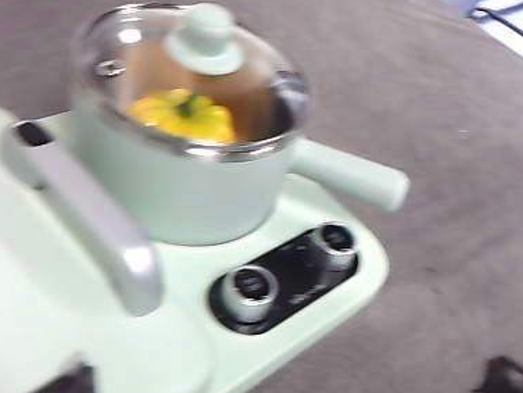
Does moving the handle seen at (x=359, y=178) to the image centre require increasing its x-coordinate?
(a) no (b) yes
(a) no

After a vertical cut through the gripper's center, which piece, right or left, should I keep to get rid of the handle?
(a) left (b) right
(a) left

Would the lid sit on the right once the photo is rotated through 180 degrees?
(a) no (b) yes
(b) yes

If the arm reached for the image centre instead of the lid, which way would it need to shift to reach the lid, left or right?
(a) left (b) right
(a) left

Suppose the wrist-camera picture is spun 180 degrees. Of the handle or the lid, which ends up closer to the image's bottom?
(a) the lid (b) the handle
(a) the lid

